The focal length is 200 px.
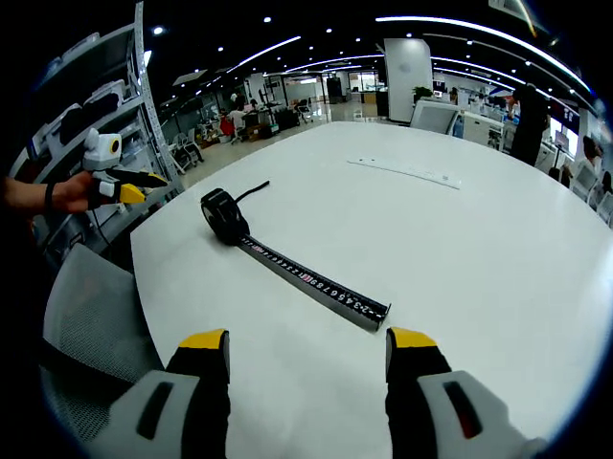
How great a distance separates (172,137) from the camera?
13.804 ft

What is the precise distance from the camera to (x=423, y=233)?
0.270m

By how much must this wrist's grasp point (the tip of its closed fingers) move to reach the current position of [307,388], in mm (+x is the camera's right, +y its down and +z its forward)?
(-6, 77, 21)

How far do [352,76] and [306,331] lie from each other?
6.804m

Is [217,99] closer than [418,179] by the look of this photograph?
No

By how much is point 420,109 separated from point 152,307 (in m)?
1.267

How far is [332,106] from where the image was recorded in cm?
511.5

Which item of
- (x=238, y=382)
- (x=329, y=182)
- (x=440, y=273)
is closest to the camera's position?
(x=238, y=382)

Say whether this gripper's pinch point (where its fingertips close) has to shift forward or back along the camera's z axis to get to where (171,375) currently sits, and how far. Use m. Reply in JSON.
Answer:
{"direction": "back", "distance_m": 0.074}

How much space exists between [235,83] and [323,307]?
7.126m

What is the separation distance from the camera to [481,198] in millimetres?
312

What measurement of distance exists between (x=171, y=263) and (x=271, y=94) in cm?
630.4

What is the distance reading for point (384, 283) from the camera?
0.727ft

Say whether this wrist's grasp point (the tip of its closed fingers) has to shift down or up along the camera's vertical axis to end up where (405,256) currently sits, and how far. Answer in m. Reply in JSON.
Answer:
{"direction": "up", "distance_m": 0.035}

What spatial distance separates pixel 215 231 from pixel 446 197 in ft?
1.481

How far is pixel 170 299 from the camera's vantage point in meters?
0.246

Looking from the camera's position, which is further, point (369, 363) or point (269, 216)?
point (269, 216)

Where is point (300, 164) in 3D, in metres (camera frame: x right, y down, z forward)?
(-0.027, -0.201, 0.543)

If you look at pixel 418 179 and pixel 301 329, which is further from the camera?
pixel 418 179

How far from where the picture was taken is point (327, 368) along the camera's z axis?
160 millimetres

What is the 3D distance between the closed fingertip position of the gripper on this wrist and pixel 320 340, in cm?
7.2

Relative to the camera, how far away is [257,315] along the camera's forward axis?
0.710 ft

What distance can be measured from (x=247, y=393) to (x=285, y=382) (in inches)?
1.61

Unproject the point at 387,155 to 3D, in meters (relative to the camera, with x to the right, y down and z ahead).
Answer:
(0.223, -0.234, 0.521)

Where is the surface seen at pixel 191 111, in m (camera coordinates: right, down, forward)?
(-3.603, -3.803, 4.490)

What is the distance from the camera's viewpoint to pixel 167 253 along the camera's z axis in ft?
1.108

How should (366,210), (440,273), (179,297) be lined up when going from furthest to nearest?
(366,210) → (179,297) → (440,273)
